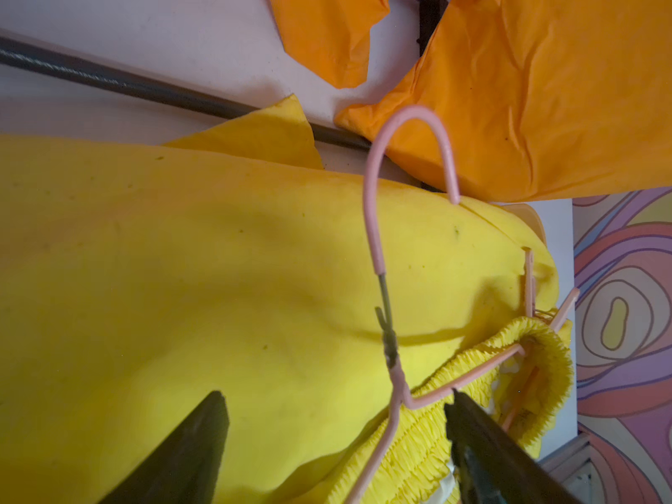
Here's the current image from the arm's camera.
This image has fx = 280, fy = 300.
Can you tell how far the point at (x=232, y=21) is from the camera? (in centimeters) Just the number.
22.7
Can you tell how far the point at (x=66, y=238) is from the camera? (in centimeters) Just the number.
9.7
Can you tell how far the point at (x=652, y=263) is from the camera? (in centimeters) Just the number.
50.2
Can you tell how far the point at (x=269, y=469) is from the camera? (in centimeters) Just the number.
12.9
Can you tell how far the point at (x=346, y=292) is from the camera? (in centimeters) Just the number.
14.2
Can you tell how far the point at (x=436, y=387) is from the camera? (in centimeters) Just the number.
17.1
